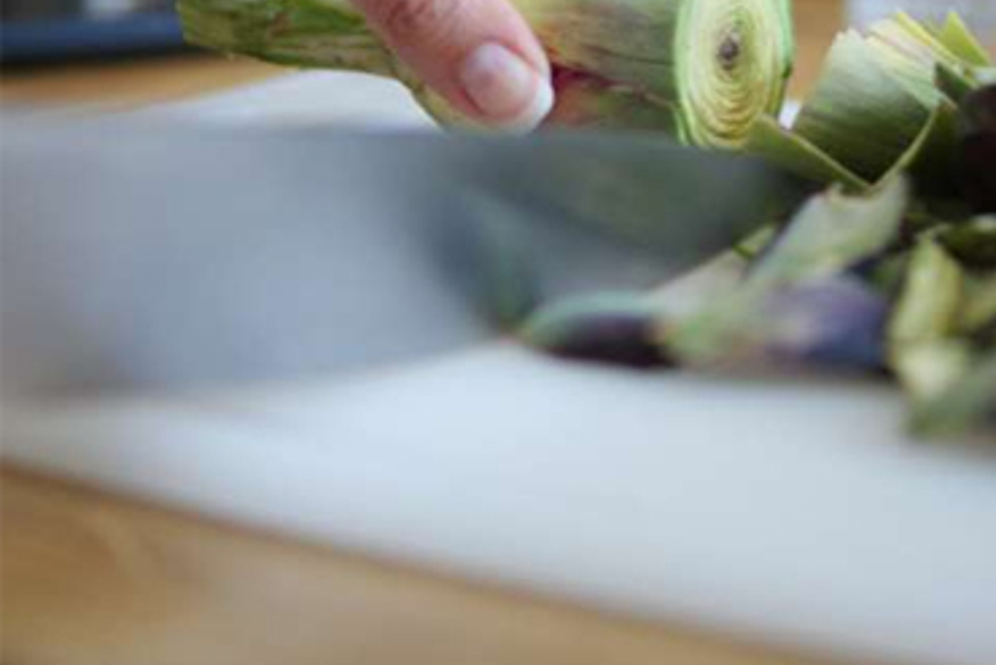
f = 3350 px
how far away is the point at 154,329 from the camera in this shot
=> Roughly 699 millimeters from the viewpoint.
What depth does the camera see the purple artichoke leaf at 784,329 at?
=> Depth: 691 millimeters.
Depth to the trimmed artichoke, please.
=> It's roughly 793 millimeters from the lens.
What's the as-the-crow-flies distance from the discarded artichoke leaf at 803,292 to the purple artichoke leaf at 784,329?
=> Roughly 9 millimeters in a straight line.
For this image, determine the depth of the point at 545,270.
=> That's 728 millimeters.
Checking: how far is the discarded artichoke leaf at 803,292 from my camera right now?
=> About 694 millimeters.
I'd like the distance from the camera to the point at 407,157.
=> 710 millimeters, roughly.
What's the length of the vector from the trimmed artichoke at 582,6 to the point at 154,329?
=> Straight line: 146 millimeters.
